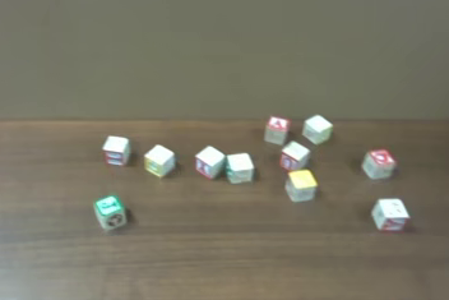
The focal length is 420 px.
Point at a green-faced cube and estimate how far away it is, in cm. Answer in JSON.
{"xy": [111, 212], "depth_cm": 51.8}
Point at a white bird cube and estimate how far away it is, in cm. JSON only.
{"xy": [392, 217], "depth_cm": 52.0}
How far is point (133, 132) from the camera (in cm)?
66.8
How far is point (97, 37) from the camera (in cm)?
58.5
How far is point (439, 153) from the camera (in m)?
0.644
